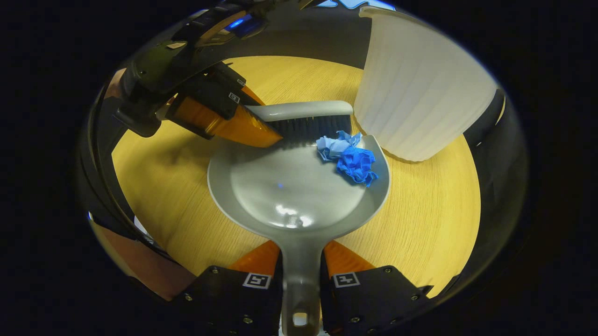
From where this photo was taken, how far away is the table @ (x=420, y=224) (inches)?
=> Roughly 5.8 in
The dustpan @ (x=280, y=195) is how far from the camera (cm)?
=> Roughly 16.2 cm
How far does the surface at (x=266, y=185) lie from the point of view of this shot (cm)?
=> Roughly 16.6 cm
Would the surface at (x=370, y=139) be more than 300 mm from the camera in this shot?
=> No
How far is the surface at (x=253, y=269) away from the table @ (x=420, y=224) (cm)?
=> Roughly 21.6 cm
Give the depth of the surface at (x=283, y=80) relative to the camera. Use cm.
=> Roughly 30.1 cm
